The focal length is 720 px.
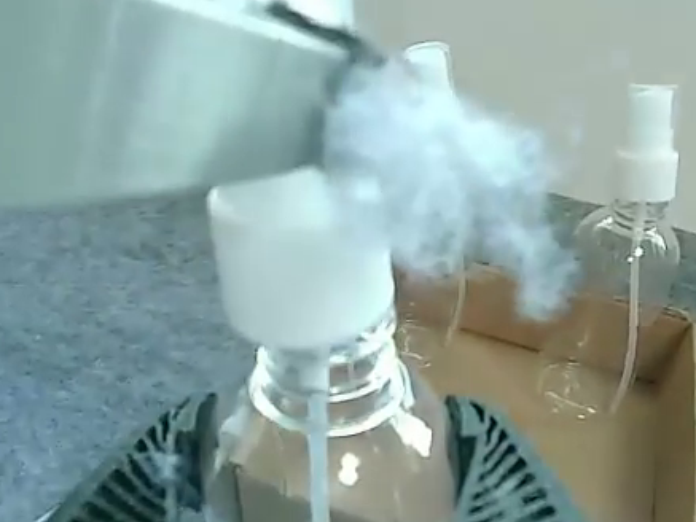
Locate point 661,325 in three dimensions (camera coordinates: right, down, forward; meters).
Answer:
(0.140, 0.029, 0.321)

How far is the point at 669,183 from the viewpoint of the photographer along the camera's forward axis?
258 millimetres

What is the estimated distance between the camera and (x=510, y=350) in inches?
13.87

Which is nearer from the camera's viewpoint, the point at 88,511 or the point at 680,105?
the point at 88,511

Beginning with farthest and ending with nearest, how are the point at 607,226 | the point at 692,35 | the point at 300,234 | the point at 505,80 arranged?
the point at 505,80, the point at 692,35, the point at 607,226, the point at 300,234

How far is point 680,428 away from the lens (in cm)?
28.2

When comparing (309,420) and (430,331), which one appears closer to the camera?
(309,420)

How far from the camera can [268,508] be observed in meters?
0.105

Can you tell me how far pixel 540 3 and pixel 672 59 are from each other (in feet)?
0.274

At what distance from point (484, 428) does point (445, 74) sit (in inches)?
7.48

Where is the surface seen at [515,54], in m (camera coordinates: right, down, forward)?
(0.106, -0.131, 0.460)

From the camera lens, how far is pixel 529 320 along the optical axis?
1.136 feet

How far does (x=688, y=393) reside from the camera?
288mm

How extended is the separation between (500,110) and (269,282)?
42.6 centimetres

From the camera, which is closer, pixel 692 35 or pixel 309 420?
pixel 309 420

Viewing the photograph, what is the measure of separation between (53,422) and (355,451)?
9.43 inches

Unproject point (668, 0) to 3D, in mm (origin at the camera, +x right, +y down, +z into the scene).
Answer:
(178, -145, 403)

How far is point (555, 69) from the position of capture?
1.479ft

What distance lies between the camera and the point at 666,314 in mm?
320

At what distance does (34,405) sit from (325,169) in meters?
0.275

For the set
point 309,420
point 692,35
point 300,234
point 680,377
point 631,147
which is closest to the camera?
point 300,234

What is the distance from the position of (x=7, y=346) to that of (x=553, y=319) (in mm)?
259

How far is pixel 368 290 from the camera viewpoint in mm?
88
